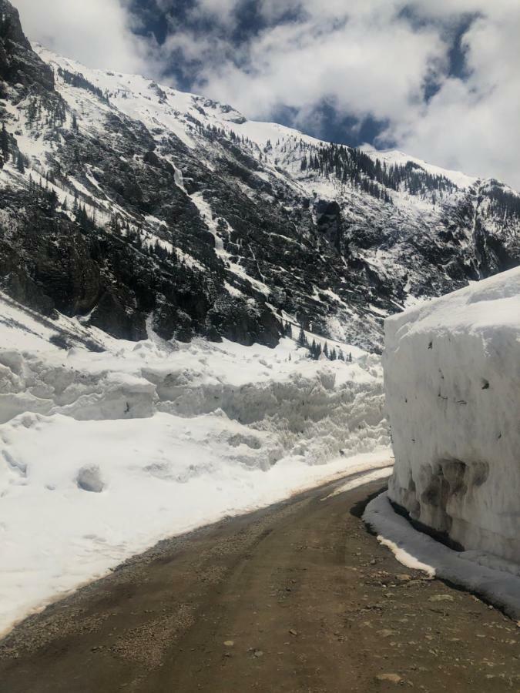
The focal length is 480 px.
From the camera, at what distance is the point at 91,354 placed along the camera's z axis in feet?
68.3

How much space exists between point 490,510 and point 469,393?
2.31 m

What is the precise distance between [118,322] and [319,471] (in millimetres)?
57717

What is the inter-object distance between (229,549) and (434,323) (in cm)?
738

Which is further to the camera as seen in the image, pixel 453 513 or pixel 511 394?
pixel 453 513

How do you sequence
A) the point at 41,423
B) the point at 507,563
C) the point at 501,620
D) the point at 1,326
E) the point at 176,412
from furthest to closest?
1. the point at 1,326
2. the point at 176,412
3. the point at 41,423
4. the point at 507,563
5. the point at 501,620

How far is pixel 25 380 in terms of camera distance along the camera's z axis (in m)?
17.2

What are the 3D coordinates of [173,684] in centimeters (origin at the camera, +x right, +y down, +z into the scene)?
(-104, 406, 571)

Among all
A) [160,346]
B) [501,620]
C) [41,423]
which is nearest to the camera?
[501,620]

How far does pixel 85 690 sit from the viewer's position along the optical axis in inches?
223

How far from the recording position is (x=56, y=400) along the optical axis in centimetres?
1819

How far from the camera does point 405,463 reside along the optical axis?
14555 millimetres

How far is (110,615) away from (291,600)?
9.98ft

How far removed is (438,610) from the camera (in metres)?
7.42

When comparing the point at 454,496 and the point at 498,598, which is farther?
the point at 454,496

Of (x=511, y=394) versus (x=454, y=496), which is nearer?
(x=511, y=394)

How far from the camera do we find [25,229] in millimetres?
70312

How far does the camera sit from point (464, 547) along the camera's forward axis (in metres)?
9.82

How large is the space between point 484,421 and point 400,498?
20.7ft

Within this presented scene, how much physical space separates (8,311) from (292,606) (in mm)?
59945

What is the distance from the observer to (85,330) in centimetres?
6669

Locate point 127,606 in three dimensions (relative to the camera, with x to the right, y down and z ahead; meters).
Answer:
(-2.31, 4.53, 8.28)

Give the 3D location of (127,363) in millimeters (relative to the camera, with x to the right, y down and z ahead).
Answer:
(-5754, 719, 20641)
